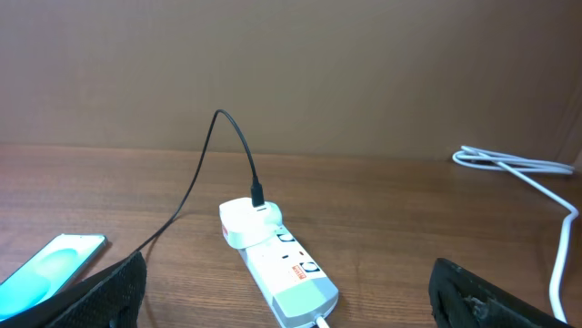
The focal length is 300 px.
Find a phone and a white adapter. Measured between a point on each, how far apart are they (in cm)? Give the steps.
Phone: pixel (55, 265), depth: about 33.3 cm
White adapter: pixel (300, 292), depth: about 28.5 cm
Offset in the image plane: about 27.7 cm
Depth offset = 33.3 - 28.5 = 4.8 cm
Total distance = sqrt(offset in the image plane^2 + depth offset^2) = sqrt(27.7^2 + 4.8^2) = 28.1 cm
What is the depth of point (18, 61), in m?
0.60
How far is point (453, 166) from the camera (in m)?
0.61
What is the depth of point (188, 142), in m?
0.66
